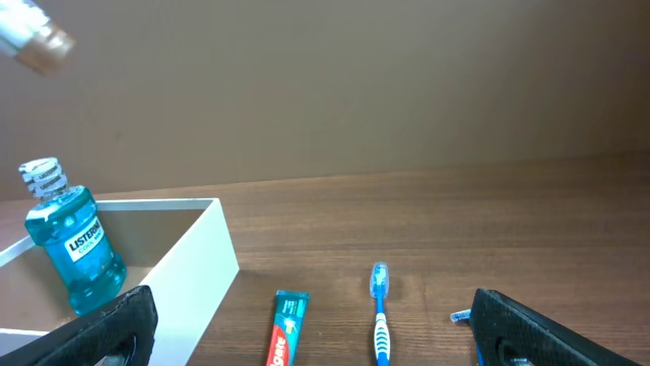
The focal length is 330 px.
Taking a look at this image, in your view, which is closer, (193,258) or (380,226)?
(193,258)

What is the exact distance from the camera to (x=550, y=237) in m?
0.39

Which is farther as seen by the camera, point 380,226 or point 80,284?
point 380,226

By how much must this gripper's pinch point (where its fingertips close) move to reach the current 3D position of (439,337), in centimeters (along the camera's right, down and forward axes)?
(10.4, 10.3, 19.6)

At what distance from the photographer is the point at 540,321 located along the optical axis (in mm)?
71

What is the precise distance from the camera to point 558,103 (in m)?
0.54

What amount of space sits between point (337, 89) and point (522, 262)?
1.211ft

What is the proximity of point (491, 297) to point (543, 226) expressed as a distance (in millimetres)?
405

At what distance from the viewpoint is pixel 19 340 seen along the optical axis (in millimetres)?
215

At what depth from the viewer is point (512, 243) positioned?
39.2 centimetres

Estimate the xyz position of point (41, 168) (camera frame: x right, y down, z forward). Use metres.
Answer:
(-0.270, -0.013, 0.313)

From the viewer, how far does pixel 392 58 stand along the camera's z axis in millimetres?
527

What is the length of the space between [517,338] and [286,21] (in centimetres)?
53.2

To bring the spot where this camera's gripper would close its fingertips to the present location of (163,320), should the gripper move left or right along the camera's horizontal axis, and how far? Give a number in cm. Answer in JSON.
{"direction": "left", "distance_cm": 12.8}

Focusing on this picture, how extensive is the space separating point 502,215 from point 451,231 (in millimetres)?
81

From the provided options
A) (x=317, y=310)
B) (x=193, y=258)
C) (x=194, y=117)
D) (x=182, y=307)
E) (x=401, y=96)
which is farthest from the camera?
(x=194, y=117)

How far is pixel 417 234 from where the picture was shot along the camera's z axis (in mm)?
430

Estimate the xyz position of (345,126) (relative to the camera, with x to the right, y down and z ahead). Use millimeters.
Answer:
(42, -98, 585)

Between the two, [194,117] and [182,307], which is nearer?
[182,307]

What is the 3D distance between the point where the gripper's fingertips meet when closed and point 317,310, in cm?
25.9

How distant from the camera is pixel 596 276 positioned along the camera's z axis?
33.2 centimetres

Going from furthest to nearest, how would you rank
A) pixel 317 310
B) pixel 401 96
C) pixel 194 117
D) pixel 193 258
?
pixel 194 117 → pixel 401 96 → pixel 317 310 → pixel 193 258

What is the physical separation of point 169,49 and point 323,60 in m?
0.26

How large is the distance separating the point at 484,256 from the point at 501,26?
352mm

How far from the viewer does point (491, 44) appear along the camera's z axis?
1.664ft

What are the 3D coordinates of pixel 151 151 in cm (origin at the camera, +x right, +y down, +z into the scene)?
(-33.0, -5.8, 63.7)

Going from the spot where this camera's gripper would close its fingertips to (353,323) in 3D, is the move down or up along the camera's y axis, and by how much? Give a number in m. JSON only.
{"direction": "down", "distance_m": 0.101}
